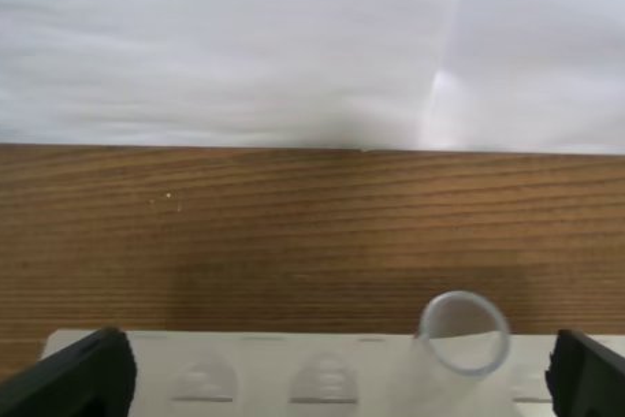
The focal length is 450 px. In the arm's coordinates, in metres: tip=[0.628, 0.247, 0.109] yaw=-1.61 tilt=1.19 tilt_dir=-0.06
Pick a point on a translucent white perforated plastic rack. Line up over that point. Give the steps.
Translucent white perforated plastic rack: pixel (249, 397)
Going straight down, the gripper lands at: (344, 382)
Error right in the image ≈ -0.025 m
Error up in the image ≈ -0.005 m
Image right, in the arm's axes = (cos(yaw), sin(yaw)) = (cos(-1.61), sin(-1.61)) = (-0.039, -0.999)
Image up, in the arm's axes = (-sin(yaw), cos(yaw)) = (0.999, -0.039)
Move = error right × image right + error up × image up = -0.025 × (-0.039, -0.999) + (-0.005) × (0.999, -0.039) = (-0.004, 0.025) m
New position = tip + move = (0.628, 0.247) + (-0.004, 0.025) = (0.624, 0.272) m
Distance to move = √((-0.004)² + 0.025²) = 0.025 m
Lined up already (within 0.02 m)? 0.025 ≥ 0.02, so no
